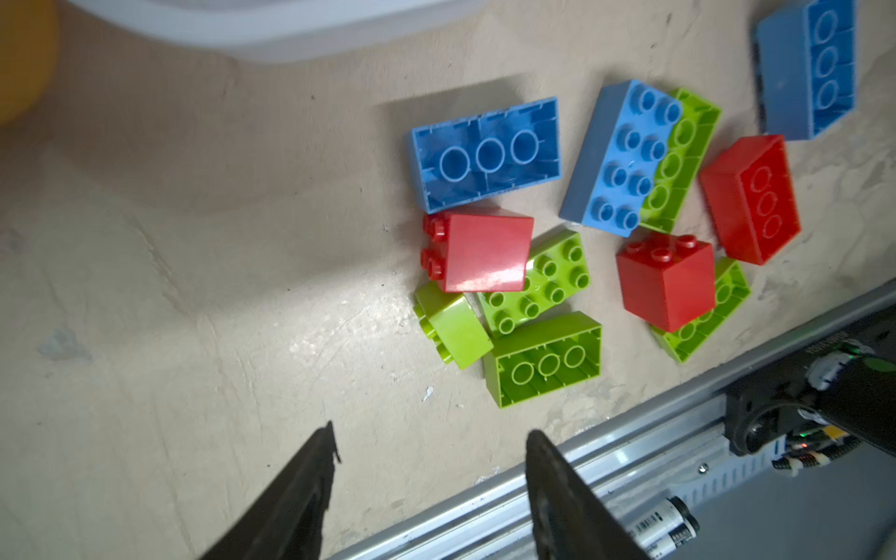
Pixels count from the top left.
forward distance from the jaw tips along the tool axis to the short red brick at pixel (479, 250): 0.060 metres
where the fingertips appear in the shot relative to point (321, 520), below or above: above
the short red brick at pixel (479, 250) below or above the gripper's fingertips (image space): above
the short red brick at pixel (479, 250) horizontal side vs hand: right
